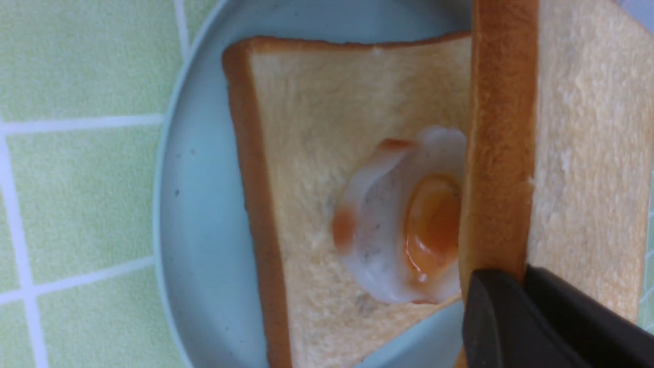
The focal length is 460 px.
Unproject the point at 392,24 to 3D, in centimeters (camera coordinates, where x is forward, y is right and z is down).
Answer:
(18.4, 2.5, -6.6)

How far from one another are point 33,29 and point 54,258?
5.5 centimetres

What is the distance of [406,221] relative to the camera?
159mm

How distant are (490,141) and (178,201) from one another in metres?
0.085

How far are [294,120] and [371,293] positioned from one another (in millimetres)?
68

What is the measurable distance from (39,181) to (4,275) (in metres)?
0.024

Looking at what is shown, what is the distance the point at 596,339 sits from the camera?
0.088 meters

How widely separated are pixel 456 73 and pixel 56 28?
0.460ft

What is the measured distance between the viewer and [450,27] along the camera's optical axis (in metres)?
0.199

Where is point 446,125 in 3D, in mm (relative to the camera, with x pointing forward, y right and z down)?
(186, 47, -26)

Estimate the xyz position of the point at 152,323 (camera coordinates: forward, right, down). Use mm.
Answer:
(134, -51, 39)

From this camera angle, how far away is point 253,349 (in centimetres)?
15.5

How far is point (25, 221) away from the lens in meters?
0.112

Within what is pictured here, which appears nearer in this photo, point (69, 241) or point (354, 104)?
point (69, 241)

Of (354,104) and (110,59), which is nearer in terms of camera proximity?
(110,59)

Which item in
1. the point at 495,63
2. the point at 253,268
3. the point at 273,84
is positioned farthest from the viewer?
the point at 253,268

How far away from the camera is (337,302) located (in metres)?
0.158

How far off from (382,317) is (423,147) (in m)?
0.065

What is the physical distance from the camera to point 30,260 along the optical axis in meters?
0.113

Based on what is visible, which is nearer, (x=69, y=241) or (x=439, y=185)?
(x=69, y=241)

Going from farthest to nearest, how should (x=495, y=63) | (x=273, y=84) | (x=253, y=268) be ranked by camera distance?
(x=253, y=268), (x=273, y=84), (x=495, y=63)

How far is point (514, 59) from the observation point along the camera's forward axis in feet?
0.355

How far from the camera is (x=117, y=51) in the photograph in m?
0.122
